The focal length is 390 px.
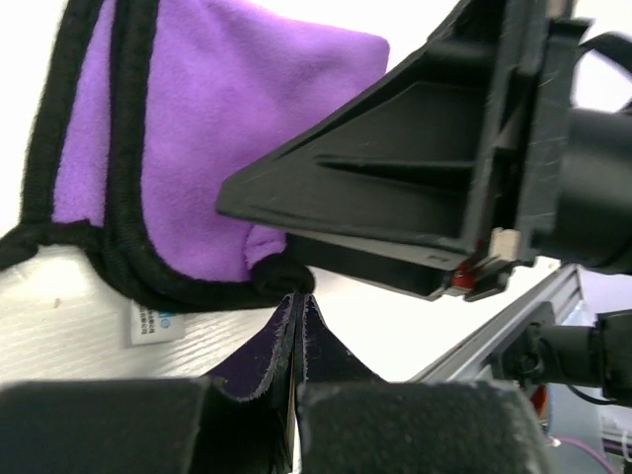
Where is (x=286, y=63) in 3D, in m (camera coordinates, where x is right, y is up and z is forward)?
(-0.018, 0.089, 0.192)

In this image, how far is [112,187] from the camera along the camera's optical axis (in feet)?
0.453

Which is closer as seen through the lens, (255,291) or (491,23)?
(491,23)

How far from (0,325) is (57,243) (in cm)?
3.0

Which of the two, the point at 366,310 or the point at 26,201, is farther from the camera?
the point at 366,310

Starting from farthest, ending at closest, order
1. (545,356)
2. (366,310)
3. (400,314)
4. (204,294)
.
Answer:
(545,356)
(366,310)
(204,294)
(400,314)

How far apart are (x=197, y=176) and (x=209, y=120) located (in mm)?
27

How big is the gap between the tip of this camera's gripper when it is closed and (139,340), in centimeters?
6.5

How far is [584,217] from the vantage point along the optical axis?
0.124 m

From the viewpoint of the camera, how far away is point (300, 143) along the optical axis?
120 millimetres

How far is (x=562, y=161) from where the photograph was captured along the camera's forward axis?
0.122 meters

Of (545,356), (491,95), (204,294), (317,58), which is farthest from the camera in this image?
(545,356)

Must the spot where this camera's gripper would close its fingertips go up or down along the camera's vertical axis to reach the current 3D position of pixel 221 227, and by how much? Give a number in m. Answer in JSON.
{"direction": "up", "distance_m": 0.030}

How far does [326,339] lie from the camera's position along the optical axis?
91 mm

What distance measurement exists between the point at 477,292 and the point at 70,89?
16.5 cm

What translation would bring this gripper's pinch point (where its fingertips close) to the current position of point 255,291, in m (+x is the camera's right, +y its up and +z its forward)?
(-0.022, 0.001, 0.027)

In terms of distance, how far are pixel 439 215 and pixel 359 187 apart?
2.4cm

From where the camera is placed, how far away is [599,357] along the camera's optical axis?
368 millimetres

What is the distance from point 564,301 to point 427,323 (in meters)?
0.394

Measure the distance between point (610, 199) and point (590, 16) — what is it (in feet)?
2.113

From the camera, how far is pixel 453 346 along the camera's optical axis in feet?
0.314

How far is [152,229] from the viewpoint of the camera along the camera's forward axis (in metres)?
0.150

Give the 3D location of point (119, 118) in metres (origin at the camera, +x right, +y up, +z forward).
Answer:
(-0.076, 0.046, 0.144)

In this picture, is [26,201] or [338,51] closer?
[26,201]

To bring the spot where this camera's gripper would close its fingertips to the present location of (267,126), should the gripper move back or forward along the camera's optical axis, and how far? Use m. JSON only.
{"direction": "forward", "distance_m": 0.043}

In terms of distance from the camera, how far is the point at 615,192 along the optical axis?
0.396 ft

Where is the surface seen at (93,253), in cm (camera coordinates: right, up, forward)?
(-8.3, -0.5, 13.8)
